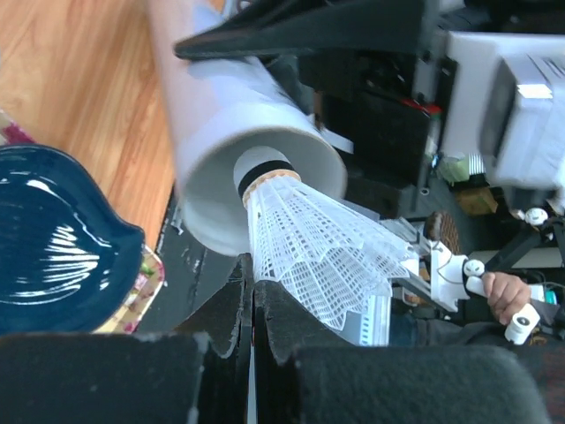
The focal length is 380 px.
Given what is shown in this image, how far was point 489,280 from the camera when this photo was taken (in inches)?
32.69

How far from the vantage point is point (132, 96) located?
409 millimetres

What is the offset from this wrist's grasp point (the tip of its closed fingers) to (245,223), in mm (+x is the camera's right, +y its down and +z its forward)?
(-5, -14, 17)

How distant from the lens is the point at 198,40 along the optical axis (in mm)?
189

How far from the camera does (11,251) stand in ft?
0.925

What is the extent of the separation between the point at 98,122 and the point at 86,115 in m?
0.013

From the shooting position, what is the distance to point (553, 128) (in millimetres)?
141

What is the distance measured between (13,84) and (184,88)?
24.2 cm

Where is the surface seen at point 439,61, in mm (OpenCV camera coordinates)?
(72, -70, 182)

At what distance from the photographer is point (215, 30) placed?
0.645 feet

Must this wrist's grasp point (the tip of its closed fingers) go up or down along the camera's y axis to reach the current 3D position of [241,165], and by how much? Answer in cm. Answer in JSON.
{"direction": "up", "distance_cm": 3.7}

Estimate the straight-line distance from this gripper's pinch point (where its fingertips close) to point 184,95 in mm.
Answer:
82

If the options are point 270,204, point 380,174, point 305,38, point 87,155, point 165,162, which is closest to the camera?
point 270,204

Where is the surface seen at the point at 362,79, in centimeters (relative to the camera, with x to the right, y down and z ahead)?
(4.4, -7.3, 21.5)

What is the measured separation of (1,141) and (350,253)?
31.6 cm

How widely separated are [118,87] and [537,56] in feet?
1.228

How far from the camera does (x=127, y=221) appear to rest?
38.7 cm

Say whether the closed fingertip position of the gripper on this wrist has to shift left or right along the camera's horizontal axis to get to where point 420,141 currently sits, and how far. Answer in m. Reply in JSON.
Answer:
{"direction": "right", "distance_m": 0.080}

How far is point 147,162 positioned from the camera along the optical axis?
16.31 inches

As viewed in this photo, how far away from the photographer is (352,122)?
22.5 cm

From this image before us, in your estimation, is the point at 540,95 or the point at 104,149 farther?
the point at 104,149

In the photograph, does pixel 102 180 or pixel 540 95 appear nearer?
pixel 540 95

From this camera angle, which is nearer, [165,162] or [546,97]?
[546,97]

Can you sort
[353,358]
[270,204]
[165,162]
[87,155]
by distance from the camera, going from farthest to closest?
[165,162] > [87,155] > [270,204] > [353,358]

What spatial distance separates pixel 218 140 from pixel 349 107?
4.51 inches

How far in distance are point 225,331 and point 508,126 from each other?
0.130 meters

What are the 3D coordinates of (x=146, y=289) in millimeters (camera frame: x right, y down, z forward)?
(-140, 80, 384)
